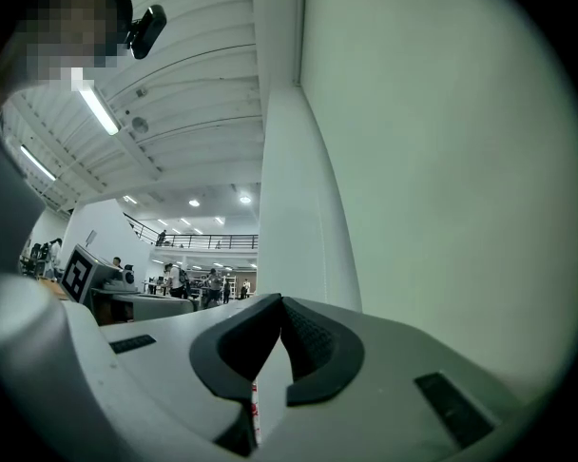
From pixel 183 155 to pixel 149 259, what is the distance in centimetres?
342.8

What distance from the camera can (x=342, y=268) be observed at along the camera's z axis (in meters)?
0.31

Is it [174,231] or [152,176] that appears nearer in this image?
[152,176]

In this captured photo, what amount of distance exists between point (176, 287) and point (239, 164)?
3.40m

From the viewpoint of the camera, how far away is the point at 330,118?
356mm

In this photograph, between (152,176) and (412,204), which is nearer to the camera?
(412,204)

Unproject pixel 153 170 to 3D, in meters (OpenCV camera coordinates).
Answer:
(-1.986, -0.876, 1.499)

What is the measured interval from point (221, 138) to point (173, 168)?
989 millimetres

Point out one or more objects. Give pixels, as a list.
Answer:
- blind (438,175)

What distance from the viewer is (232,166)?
1.69 metres

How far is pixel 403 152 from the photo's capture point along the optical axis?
14.6 cm

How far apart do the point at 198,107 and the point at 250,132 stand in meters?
0.60

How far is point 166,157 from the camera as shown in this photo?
1413 mm

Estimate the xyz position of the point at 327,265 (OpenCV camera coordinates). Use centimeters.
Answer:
(8.7, 7.9, 31.6)

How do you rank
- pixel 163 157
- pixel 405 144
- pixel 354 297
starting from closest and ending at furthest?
pixel 405 144 → pixel 354 297 → pixel 163 157

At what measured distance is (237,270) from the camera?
3538 millimetres

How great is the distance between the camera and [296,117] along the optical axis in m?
0.53

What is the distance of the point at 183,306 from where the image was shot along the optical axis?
0.439 feet
